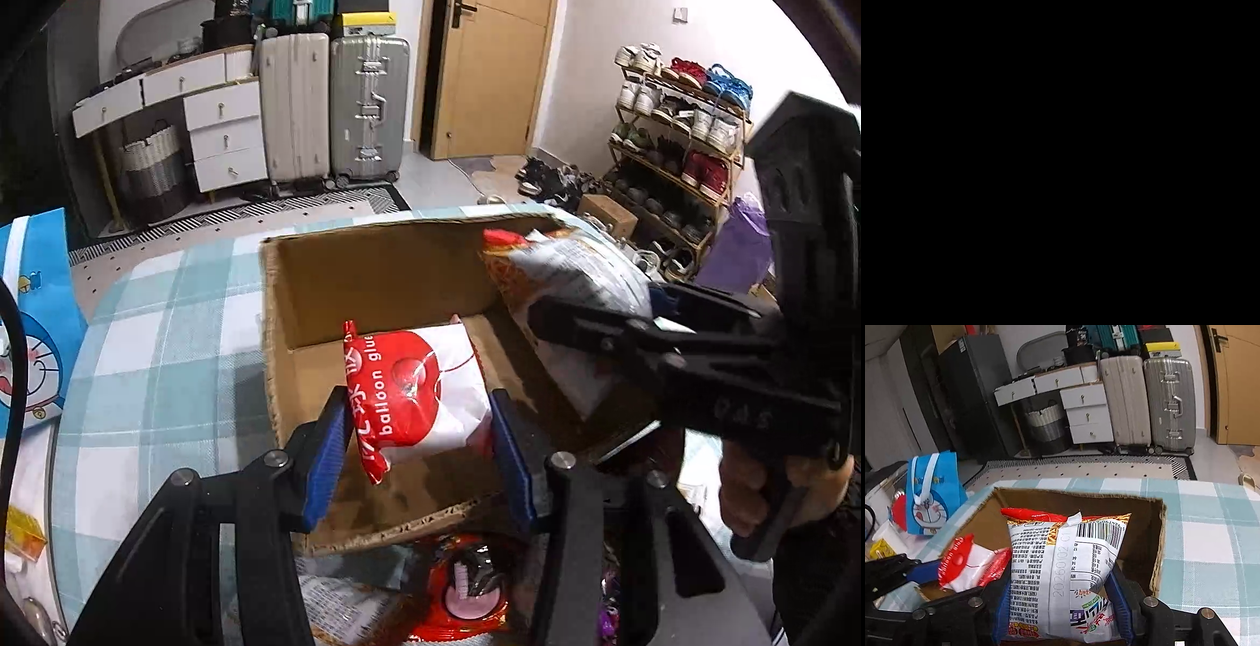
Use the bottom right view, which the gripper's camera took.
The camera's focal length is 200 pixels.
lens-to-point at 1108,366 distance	161.4 cm
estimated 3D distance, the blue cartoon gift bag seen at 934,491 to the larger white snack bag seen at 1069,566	60.6 cm
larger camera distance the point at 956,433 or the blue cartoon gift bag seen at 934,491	the point at 956,433
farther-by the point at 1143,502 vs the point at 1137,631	13.0 cm
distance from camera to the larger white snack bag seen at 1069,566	9.2 cm
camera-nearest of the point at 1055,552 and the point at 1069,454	the point at 1055,552
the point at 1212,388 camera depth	179.1 cm
